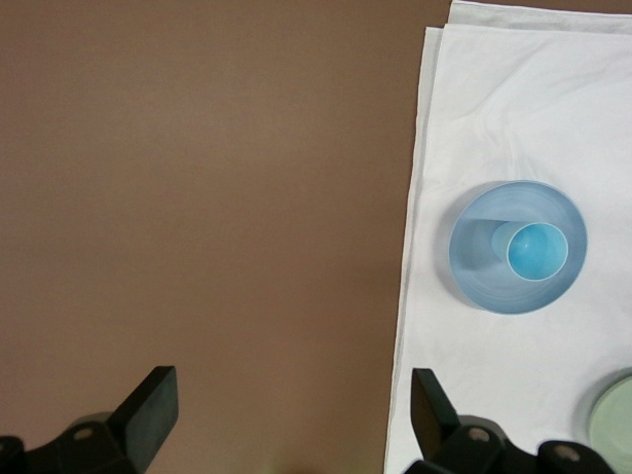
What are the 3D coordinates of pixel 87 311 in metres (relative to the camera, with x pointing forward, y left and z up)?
(0.646, 0.372, -0.121)

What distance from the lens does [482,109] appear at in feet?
1.838

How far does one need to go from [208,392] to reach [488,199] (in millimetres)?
539

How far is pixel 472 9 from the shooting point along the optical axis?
54.0cm

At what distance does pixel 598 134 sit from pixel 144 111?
655 millimetres

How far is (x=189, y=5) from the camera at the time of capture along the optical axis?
55.8 centimetres

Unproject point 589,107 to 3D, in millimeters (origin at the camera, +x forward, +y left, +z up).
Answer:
(552, -383, 182)

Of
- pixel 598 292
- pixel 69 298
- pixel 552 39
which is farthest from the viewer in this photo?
pixel 69 298

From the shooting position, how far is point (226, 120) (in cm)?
58.3

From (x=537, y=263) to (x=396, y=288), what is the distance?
19.9cm

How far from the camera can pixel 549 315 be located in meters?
0.606

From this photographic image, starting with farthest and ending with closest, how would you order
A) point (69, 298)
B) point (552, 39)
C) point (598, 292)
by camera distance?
point (69, 298) > point (598, 292) > point (552, 39)

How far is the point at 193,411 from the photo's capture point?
26.31 inches

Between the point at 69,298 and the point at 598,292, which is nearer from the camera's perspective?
the point at 598,292

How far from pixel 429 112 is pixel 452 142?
5.5cm

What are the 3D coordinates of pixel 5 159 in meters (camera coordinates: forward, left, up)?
(0.610, 0.476, 0.118)

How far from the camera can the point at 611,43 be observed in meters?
0.537

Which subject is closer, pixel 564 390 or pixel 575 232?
pixel 575 232

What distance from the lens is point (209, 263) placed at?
623 mm

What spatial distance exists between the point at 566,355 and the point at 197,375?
0.593 metres

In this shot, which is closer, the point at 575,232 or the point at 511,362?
the point at 575,232

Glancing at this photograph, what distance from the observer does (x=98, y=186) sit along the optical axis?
61.0cm

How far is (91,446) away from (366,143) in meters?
0.530
